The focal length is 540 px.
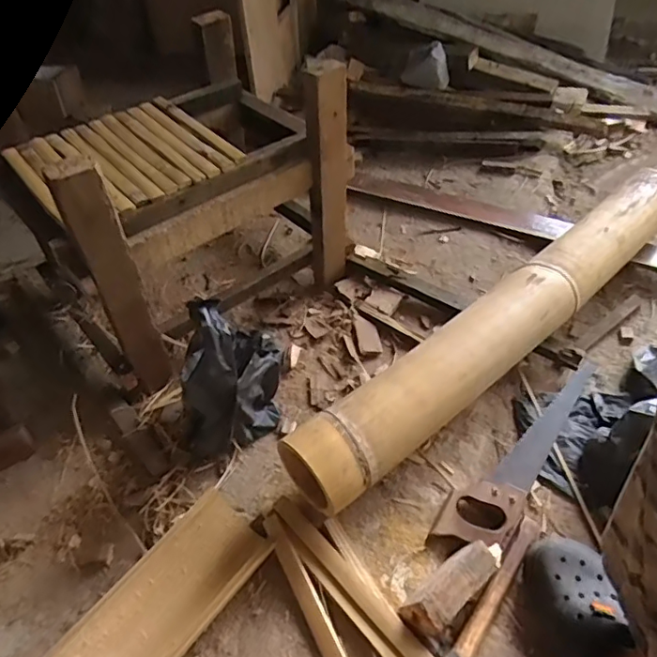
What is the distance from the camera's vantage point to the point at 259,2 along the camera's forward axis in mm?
1330

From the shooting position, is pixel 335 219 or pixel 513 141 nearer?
pixel 335 219

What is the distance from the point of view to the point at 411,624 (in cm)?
65.1

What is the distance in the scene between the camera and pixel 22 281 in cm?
108.9

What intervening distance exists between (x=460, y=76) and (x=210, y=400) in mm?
1224

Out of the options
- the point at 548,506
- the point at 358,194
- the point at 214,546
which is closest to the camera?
the point at 214,546

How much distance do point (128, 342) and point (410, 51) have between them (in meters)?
1.137

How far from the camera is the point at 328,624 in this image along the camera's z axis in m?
0.662

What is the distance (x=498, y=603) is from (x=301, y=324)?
1.810ft

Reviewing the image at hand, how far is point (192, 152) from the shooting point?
0.822m

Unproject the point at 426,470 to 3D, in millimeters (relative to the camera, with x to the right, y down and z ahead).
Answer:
(147, 213, 807)

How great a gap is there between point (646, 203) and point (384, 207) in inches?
20.67

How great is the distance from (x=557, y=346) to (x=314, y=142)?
535 mm

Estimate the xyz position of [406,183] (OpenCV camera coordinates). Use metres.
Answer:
(0.191, -0.353, 1.308)

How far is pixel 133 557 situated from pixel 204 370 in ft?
0.972

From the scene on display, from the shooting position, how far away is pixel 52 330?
1.001 m

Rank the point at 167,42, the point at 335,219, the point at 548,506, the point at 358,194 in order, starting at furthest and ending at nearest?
the point at 167,42
the point at 358,194
the point at 335,219
the point at 548,506

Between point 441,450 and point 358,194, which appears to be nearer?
point 441,450

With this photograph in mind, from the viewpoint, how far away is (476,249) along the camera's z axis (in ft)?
3.724

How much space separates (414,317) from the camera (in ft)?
3.311

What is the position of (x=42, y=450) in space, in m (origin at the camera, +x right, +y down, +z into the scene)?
(-0.449, 0.191, 0.844)

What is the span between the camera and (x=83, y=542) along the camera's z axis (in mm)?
735

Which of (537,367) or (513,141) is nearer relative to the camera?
(537,367)
